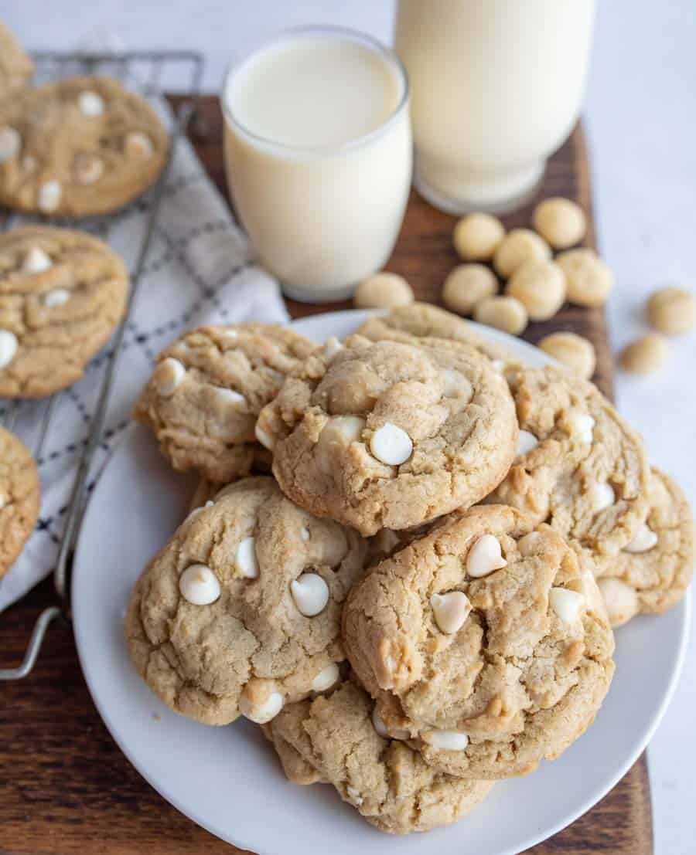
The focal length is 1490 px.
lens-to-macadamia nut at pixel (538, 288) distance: 22.4 inches.
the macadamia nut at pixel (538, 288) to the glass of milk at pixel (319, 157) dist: 4.0 inches.
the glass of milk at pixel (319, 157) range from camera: 20.9 inches.
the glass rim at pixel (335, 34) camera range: 22.1 inches.
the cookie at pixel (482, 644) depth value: 17.0 inches.
